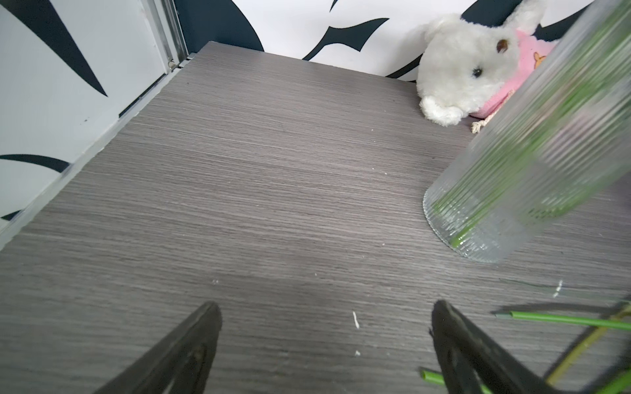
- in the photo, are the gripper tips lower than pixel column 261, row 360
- No.
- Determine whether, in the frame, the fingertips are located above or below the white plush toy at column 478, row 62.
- Below.
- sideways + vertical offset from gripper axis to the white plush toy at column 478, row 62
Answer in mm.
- 202 mm to the right, then 98 mm up.
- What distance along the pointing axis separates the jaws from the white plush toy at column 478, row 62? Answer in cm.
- 25.8 cm.
